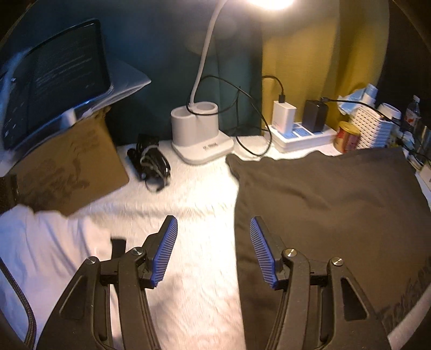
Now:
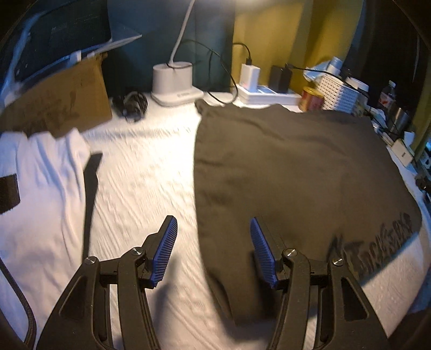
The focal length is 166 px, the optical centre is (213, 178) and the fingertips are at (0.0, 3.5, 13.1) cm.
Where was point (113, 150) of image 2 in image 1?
[138, 235]
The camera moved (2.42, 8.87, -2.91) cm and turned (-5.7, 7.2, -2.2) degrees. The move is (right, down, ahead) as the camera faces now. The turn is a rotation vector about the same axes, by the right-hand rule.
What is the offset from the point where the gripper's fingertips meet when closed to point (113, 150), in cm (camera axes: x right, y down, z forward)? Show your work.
Match in image 1: (138, 235)
Lens distortion: too large to triangulate
Depth by eye ~ 20.2 cm
Right of the camera ~ -14.2 cm
Down from the camera ~ -3.9 cm
Offset = (right, down, depth) - fingertips = (-14.2, -3.9, 20.2) - (0.0, 3.5, 13.1) = (-14.2, -7.4, 7.1) cm
Between the fingers? no
